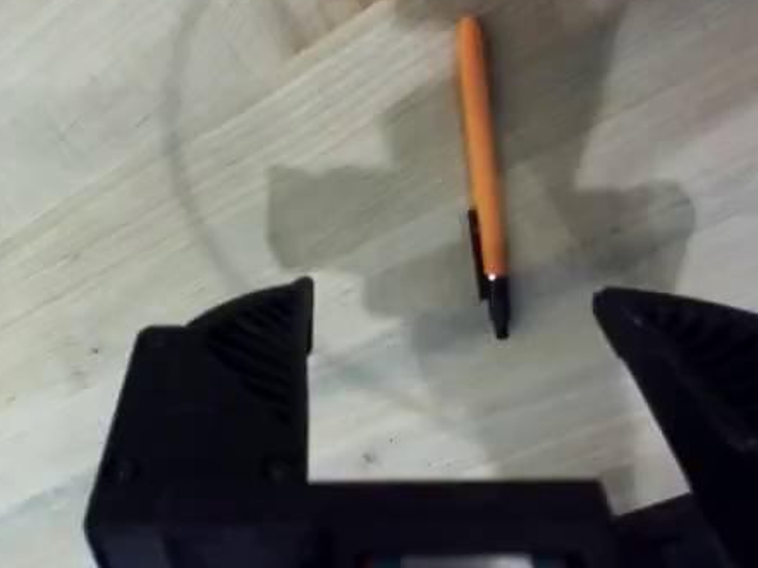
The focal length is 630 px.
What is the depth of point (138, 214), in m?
0.31
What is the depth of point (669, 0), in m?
0.25
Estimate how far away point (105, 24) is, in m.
0.28
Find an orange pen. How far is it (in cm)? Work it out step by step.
Location: (476, 155)
Opposite edges: (466, 18), (498, 338)
Size in the image = √((498 − 466)² + (338 − 18)²) = 322 px
True size ≈ 14.4 cm
Distance from the camera = focal length × true size ÷ size in the image = 630 × 14.4 ÷ 322 = 28.2 cm
